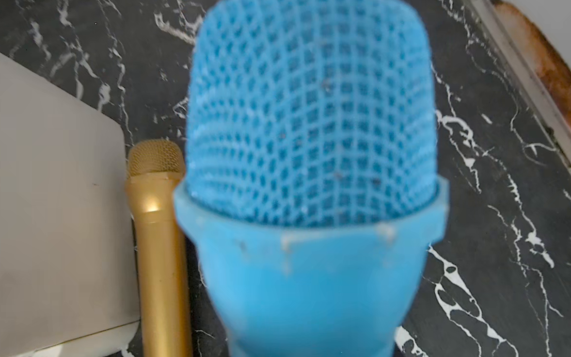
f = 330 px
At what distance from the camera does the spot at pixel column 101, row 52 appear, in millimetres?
351

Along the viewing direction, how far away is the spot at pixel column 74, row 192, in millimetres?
248

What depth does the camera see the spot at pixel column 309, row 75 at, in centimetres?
5.1

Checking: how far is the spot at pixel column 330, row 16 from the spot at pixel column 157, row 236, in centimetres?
24.1

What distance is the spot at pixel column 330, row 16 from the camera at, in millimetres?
51

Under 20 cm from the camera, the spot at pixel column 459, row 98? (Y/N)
N

